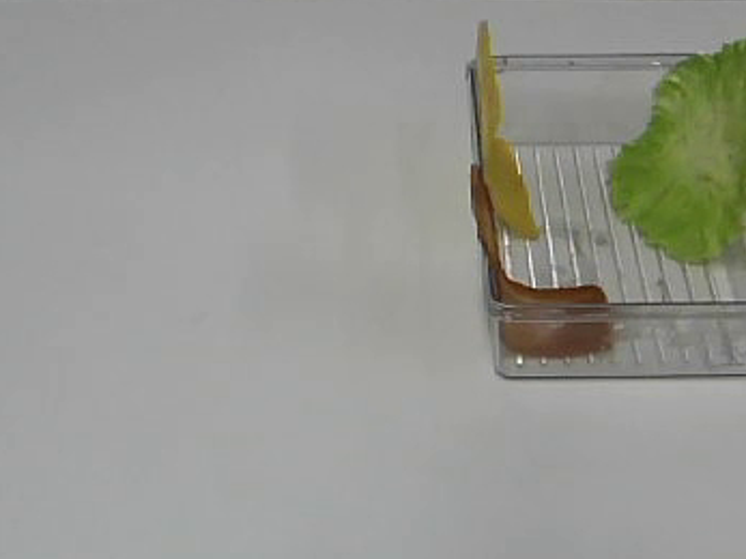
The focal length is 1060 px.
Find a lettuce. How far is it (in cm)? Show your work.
Pixel: (695, 145)
Edge pixels: (661, 251), (729, 42)
Span in the image = √((729 − 661)² + (251 − 42)²) = 220 px
Real span ≈ 10.0 cm
Depth = focal length × real span / span in the image = 1060 × 10.0 / 220 = 48.2 cm
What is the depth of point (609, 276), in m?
0.519
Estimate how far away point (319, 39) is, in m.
0.646
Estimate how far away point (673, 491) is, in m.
0.435
